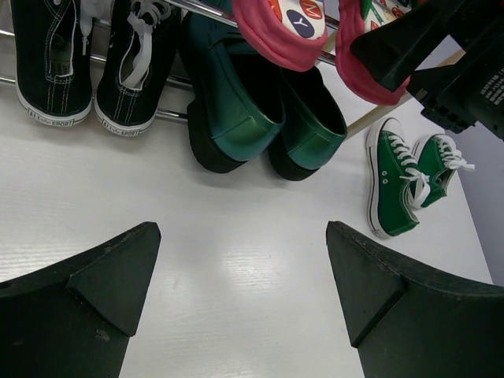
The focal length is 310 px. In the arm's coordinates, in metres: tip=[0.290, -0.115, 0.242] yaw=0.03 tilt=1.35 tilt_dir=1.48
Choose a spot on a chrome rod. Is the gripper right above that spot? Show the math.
Chrome rod: at (165, 114)
Where the gripper would land: (147, 287)
Gap right in the image ≈ -0.011 m (measured parallel to the ground, though from here the point appears right of the landing spot)
Gap up in the image ≈ 0.214 m
Image right, in the arm's axes = (cos(yaw), sin(yaw)) = (cos(0.03), sin(0.03)) = (1.000, 0.030)
Image up, in the arm's axes = (-sin(yaw), cos(yaw)) = (-0.030, 1.000)
Move = gap right × image right + gap up × image up = -0.011 × (1.000, 0.030) + 0.214 × (-0.030, 1.000) = (-0.017, 0.214) m
New position = tip + move = (0.290, -0.115) + (-0.017, 0.214) = (0.273, 0.099) m
Distance to move = √((-0.017)² + 0.214²) = 0.215 m
Lined up (within 0.02 m)? 0.215 ≥ 0.02, so no
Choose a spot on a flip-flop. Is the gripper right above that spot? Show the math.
Flip-flop: at (286, 29)
Where the gripper would land: (147, 287)
Gap right in the image ≈ 0.035 m
Gap up in the image ≈ 0.164 m
Image right, in the arm's axes = (cos(yaw), sin(yaw)) = (cos(0.03), sin(0.03)) = (1.000, 0.030)
Image up, in the arm's axes = (-sin(yaw), cos(yaw)) = (-0.030, 1.000)
Move = gap right × image right + gap up × image up = 0.035 × (1.000, 0.030) + 0.164 × (-0.030, 1.000) = (0.030, 0.165) m
New position = tip + move = (0.290, -0.115) + (0.030, 0.165) = (0.320, 0.050) m
Distance to move = √(0.030² + 0.165²) = 0.168 m
Lined up (within 0.02 m)? 0.168 ≥ 0.02, so no
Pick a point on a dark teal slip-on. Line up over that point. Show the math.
Dark teal slip-on: at (312, 135)
Where the gripper would land: (147, 287)
Gap right in the image ≈ 0.151 m
Gap up in the image ≈ 0.177 m
Image right, in the arm's axes = (cos(yaw), sin(yaw)) = (cos(0.03), sin(0.03)) = (1.000, 0.030)
Image up, in the arm's axes = (-sin(yaw), cos(yaw)) = (-0.030, 1.000)
Move = gap right × image right + gap up × image up = 0.151 × (1.000, 0.030) + 0.177 × (-0.030, 1.000) = (0.146, 0.182) m
New position = tip + move = (0.290, -0.115) + (0.146, 0.182) = (0.436, 0.067) m
Distance to move = √(0.146² + 0.182²) = 0.233 m
Lined up before the move (within 0.02 m)? 0.233 ≥ 0.02, so no
